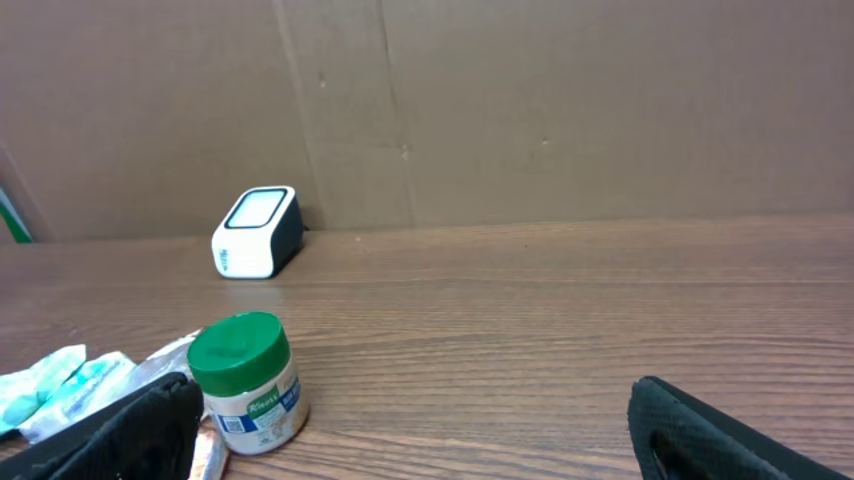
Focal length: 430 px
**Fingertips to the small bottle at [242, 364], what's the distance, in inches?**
8.9

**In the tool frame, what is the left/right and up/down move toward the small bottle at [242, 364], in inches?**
4.7 left, then 4.8 down

